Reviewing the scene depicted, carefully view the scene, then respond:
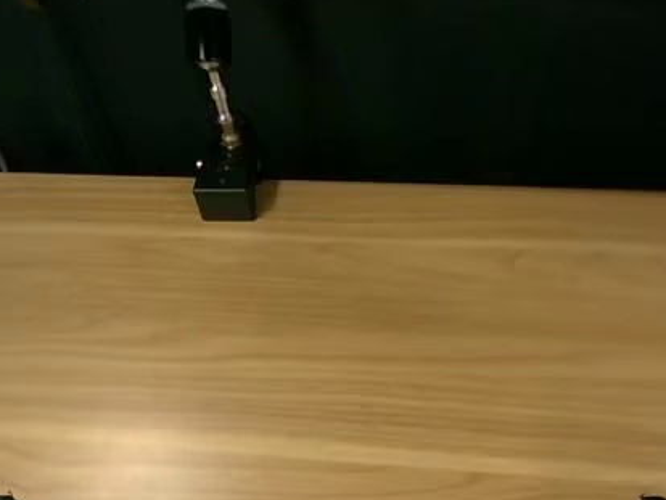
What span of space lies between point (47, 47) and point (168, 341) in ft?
1.151

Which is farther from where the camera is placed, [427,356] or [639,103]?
[639,103]

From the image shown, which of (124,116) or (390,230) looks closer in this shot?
(390,230)

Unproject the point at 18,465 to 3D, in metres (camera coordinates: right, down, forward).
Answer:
(-0.203, 0.139, 0.387)

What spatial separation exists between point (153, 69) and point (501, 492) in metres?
0.485

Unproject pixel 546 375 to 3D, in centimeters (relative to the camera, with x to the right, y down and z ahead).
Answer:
(13.8, 8.2, 40.1)

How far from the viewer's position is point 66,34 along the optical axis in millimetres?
598

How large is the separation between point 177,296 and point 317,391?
13.4 centimetres

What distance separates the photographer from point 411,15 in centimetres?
52.9

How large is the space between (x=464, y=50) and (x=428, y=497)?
1.209 feet

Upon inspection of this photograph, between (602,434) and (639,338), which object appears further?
(639,338)

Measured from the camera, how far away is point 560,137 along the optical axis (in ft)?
1.919

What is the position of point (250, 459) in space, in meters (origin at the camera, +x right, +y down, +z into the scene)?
(-0.052, 0.131, 0.379)

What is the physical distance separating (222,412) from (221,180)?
0.184 m

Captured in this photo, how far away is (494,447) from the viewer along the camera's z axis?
37.3cm

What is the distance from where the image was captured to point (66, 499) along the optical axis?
0.371 meters

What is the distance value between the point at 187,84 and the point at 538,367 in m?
0.417

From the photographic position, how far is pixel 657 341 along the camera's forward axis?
0.411 m

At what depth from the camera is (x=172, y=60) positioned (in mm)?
597

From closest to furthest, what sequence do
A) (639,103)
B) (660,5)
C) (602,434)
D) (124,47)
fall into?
(602,434)
(660,5)
(639,103)
(124,47)

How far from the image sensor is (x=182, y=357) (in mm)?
430

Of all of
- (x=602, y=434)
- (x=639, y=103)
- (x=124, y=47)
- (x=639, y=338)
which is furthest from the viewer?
(x=124, y=47)

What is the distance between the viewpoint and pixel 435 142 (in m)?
0.615
